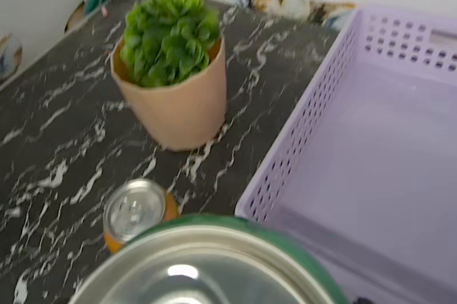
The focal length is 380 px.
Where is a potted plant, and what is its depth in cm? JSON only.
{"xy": [169, 51], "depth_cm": 43.2}
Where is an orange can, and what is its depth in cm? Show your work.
Position in the image: (139, 206)
Endpoints: (104, 227), (166, 191)
Span in the image = √((166 - 104)² + (227 - 191)²) = 72 px
True span ≈ 5.9 cm
Distance from the camera = focal length × true span / span in the image = 380 × 5.9 / 72 = 31.1 cm
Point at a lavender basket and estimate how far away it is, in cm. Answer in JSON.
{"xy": [436, 170], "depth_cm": 42.4}
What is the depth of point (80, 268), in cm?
42.7
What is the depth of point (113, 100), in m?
0.607
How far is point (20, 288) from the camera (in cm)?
42.4
